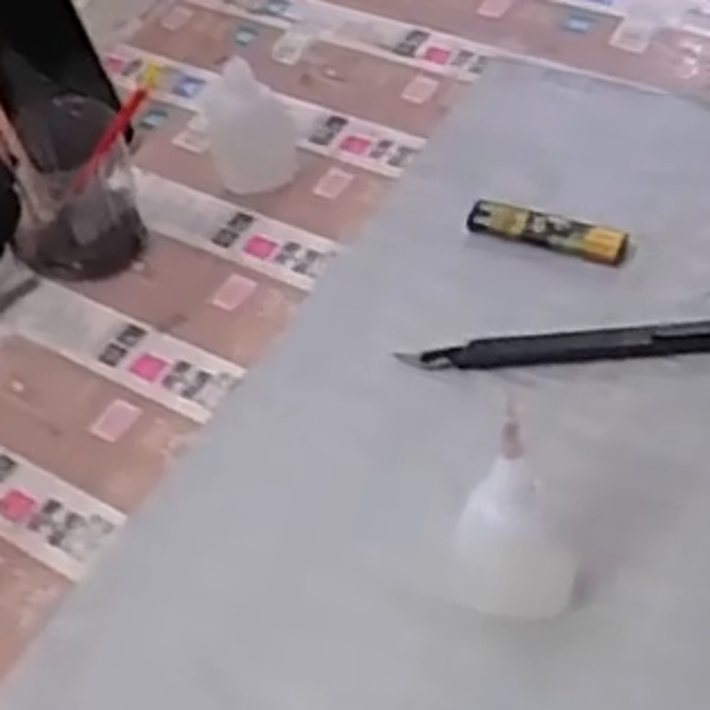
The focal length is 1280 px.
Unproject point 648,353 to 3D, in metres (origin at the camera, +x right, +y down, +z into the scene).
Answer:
(0.133, -0.002, 0.600)

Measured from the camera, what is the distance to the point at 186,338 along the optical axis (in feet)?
2.094

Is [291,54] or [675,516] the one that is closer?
[675,516]

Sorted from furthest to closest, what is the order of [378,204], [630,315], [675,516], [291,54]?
1. [291,54]
2. [378,204]
3. [630,315]
4. [675,516]

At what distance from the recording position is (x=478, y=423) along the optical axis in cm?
58.3

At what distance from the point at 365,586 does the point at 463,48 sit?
0.371 metres

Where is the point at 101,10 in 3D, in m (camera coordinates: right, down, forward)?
(-0.168, -0.229, 0.823)

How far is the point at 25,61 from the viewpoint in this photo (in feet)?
2.581

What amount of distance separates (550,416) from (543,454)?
0.024 m

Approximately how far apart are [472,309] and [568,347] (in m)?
0.052

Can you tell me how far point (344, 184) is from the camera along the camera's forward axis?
701 millimetres

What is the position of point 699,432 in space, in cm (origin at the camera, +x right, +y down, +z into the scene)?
(14.6, 3.1, 56.7)

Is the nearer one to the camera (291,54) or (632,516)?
(632,516)

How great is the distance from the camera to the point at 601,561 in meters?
0.531

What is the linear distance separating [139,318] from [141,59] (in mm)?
225

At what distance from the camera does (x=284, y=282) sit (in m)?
0.658

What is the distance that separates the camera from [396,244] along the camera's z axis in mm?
665

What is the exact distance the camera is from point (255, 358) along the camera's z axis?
2.063 ft

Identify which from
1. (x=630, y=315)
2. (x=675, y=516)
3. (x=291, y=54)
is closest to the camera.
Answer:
(x=675, y=516)

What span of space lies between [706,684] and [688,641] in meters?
0.017

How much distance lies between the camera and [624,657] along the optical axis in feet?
1.667

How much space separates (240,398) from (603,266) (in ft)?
0.624

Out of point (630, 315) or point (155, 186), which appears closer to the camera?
point (630, 315)
